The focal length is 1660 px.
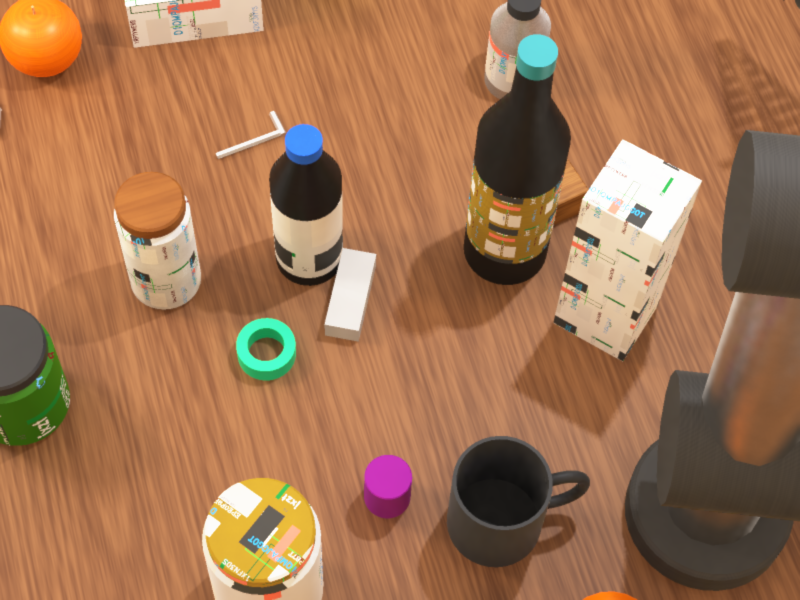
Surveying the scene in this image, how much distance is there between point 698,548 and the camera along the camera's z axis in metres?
1.344

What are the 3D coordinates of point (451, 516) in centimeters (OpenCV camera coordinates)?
(4.2, 17.5, 134.4)

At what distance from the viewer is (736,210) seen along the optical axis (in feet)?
3.499

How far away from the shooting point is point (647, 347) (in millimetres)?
1465

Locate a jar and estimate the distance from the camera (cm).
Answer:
[157,240], 136.2 cm

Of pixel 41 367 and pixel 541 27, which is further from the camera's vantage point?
pixel 541 27

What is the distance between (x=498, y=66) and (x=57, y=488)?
1.812 feet

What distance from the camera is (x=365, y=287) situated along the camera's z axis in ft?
4.795

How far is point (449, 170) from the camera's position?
5.068 feet

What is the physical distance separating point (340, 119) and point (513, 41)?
183mm

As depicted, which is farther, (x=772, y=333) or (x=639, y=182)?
(x=639, y=182)

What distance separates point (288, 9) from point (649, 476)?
59.0 centimetres

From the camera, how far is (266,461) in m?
1.407

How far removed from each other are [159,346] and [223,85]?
28.0 cm

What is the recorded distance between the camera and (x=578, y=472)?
4.358ft

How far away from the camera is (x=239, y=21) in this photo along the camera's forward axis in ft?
5.225

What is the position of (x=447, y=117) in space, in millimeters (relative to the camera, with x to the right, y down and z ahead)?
(45, -172, 1572)

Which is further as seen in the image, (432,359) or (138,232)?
(432,359)
